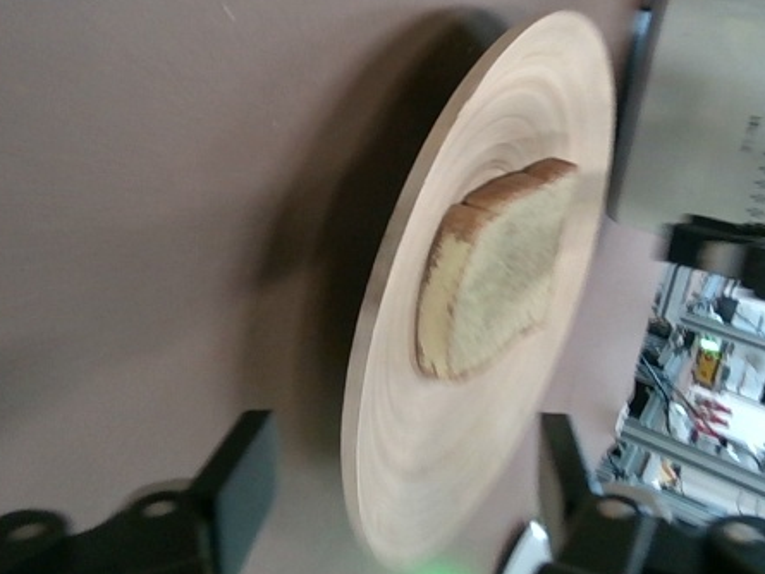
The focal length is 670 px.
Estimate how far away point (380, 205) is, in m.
0.28
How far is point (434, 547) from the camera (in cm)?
35.4
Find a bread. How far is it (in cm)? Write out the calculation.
Position in the image: (485, 289)
Edge pixels: (465, 377), (512, 174)
Apparent size = √((512 - 465)² + (377 - 174)²) = 208 px
Real size ≈ 9.6 cm
Distance from the camera = focal length · real size / apparent size = 670 · 9.6 / 208 = 30.9 cm
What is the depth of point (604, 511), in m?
0.11
